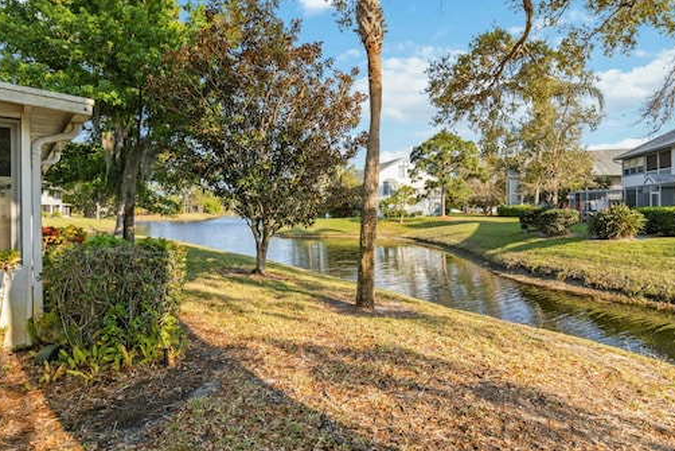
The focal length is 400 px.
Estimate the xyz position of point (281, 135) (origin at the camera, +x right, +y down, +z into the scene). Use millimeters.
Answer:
(-1276, -2088, 9387)

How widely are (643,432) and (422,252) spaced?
64.5 feet

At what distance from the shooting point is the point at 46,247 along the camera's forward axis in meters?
6.45

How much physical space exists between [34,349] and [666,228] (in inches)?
776

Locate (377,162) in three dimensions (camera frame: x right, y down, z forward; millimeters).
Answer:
(706, -1110, 7054)

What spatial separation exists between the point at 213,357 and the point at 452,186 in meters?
38.2

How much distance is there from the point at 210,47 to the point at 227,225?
43.0 meters

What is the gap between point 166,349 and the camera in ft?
14.2

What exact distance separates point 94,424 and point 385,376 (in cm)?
260

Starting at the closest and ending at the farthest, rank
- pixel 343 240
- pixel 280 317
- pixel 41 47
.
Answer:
pixel 280 317 → pixel 41 47 → pixel 343 240

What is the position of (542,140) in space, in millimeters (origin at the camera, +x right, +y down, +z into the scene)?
(11339, -4680, 21883)

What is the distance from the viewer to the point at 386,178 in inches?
2043

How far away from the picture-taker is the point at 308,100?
30.8 feet

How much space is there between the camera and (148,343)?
14.0 feet

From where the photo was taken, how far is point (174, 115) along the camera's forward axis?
1108 cm

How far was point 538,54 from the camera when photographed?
8233 mm

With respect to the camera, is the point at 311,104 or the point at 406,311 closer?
the point at 406,311

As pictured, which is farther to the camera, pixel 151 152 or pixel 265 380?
pixel 151 152

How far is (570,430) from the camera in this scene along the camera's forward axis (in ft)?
10.8

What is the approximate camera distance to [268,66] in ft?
29.4

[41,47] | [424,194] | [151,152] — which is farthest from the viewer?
[424,194]

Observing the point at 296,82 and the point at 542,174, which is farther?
the point at 542,174

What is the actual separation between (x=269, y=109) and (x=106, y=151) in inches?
301
